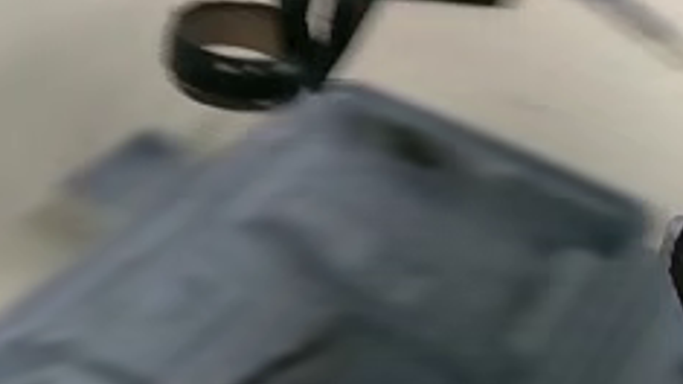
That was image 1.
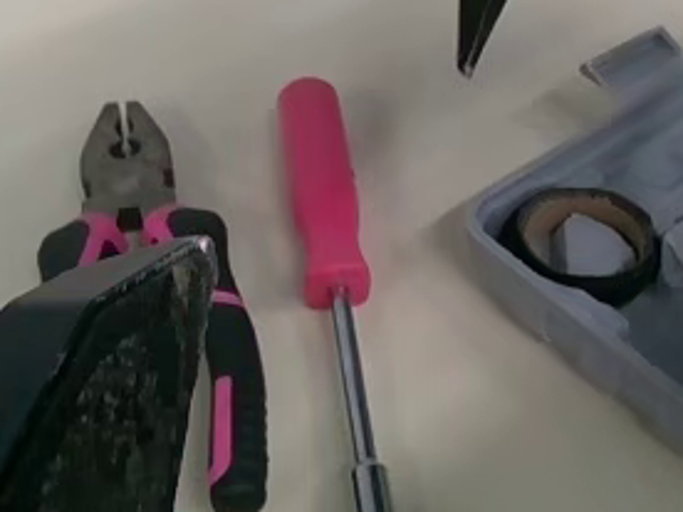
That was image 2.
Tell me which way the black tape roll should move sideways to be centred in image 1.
right
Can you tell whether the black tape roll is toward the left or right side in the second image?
right
